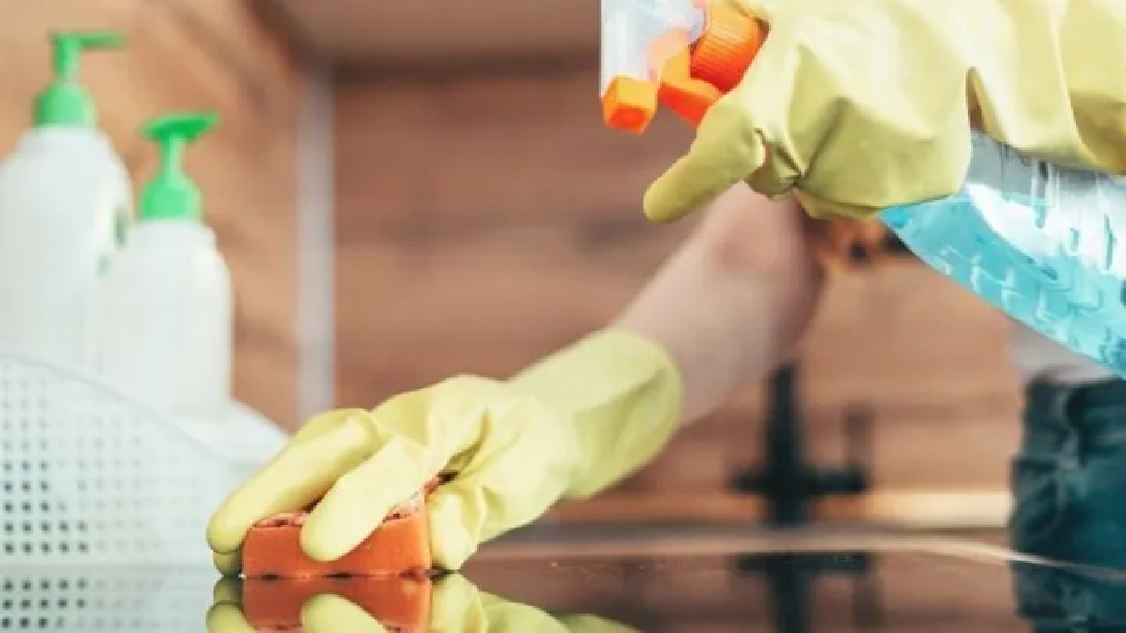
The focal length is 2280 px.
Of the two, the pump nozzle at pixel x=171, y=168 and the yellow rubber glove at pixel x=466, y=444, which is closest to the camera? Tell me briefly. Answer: The yellow rubber glove is closer.
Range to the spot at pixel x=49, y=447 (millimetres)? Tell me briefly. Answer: Depth: 1115 millimeters.
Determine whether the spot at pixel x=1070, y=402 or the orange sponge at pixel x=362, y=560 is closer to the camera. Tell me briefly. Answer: The orange sponge at pixel x=362, y=560 is closer.
